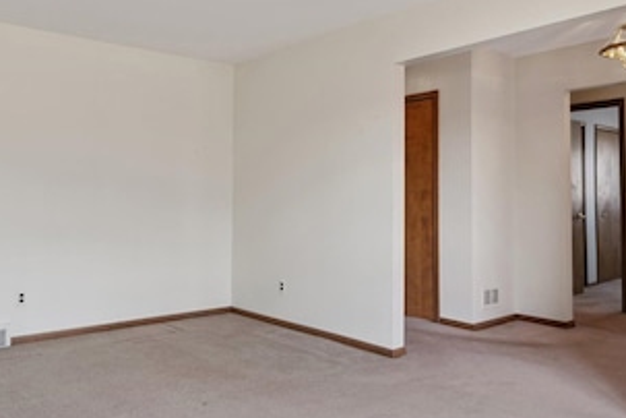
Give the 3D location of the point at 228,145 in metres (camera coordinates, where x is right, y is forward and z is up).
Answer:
(-0.89, 5.59, 0.65)

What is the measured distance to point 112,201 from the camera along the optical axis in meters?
4.70

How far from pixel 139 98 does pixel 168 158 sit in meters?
0.61

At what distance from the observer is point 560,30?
364cm

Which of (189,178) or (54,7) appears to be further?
(189,178)

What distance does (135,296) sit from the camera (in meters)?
4.87

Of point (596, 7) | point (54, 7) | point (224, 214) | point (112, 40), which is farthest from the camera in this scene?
point (224, 214)

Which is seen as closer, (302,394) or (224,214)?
(302,394)

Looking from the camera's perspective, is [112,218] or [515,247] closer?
[112,218]

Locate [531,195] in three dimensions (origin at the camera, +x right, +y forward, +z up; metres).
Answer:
(2.00, 5.56, 0.14)

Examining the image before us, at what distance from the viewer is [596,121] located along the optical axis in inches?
305

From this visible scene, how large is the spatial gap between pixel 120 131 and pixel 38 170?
2.66 ft

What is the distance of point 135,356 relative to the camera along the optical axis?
12.9 feet

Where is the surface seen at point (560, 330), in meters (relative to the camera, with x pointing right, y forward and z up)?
(2.12, 5.28, -1.05)

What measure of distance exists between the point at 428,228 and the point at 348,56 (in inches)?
74.8

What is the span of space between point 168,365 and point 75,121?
2161mm

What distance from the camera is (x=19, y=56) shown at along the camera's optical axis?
4113 mm

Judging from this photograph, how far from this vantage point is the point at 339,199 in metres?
4.52

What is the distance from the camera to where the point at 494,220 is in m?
5.43

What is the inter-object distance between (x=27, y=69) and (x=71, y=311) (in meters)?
2.00

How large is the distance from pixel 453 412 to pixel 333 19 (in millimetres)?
2820

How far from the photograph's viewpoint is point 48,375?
3.44 m

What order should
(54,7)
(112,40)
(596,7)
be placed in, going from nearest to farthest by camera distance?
(596,7)
(54,7)
(112,40)
